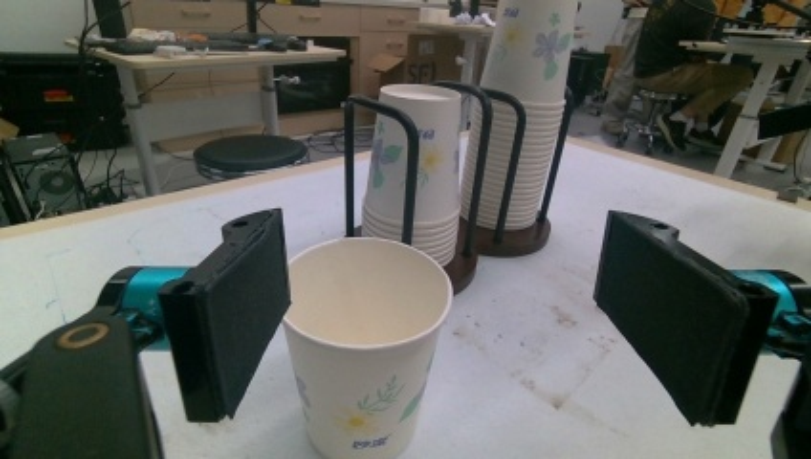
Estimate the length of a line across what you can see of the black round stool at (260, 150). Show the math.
True span ≈ 29.7 cm
Endpoints: (195, 164), (300, 143)
Apparent span = √((300 - 195)² + (164 - 143)²) = 107 px
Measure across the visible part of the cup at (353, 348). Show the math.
True span ≈ 5.5 cm
Endpoints: (287, 341), (433, 357)
Apparent span = √((433 - 287)² + (357 - 341)²) = 147 px
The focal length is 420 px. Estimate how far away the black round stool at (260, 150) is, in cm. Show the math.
Depth = focal length · true span / apparent span = 420 · 29.7 / 107 = 116.6 cm
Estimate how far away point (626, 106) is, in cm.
299.6
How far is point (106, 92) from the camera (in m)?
1.997
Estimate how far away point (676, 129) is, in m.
2.862
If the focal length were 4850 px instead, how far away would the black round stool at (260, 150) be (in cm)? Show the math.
Depth = focal length · true span / apparent span = 4850 · 29.7 / 107 = 1346.2 cm
